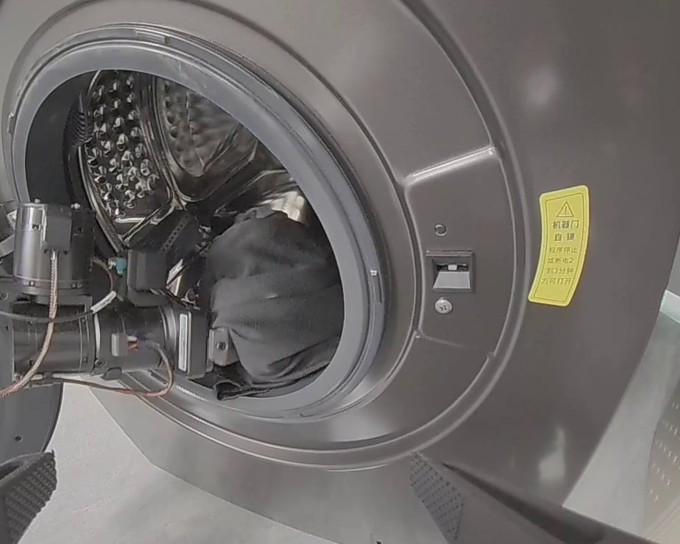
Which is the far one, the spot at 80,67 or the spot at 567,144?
The spot at 80,67
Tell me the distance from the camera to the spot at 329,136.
Approx. 0.161 meters
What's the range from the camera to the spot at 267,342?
Approx. 0.273 meters
